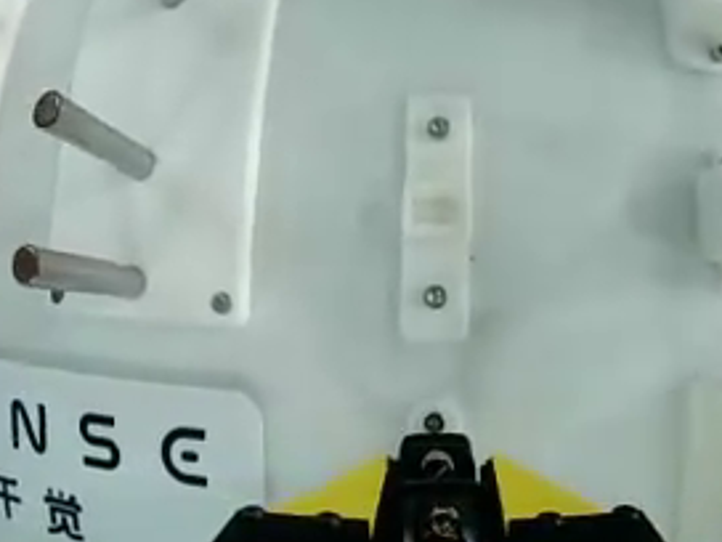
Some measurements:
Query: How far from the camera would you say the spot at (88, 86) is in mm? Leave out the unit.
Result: 145
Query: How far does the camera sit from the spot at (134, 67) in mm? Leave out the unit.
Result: 142
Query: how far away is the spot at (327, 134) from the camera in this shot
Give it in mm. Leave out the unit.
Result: 138
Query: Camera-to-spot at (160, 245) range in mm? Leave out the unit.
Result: 135
